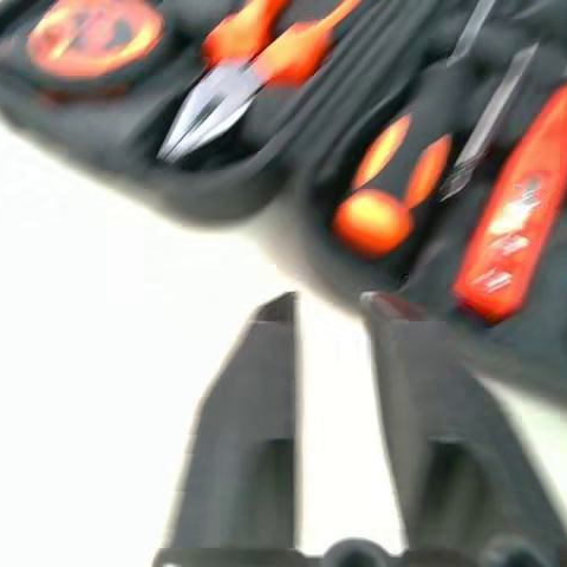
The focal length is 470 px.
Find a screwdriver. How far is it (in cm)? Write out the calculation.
Pixel: (503, 253)
Edges: (494, 183), (558, 208)
Size in the image = sqrt((558 - 494)^2 + (208 - 183)^2) = 69 px
True size: about 2.0 cm
Distance from the camera = focal length * true size / size in the image = 470 * 2.0 / 69 = 13.6 cm
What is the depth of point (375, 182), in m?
0.141
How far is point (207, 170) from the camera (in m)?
0.147
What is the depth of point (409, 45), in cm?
17.4
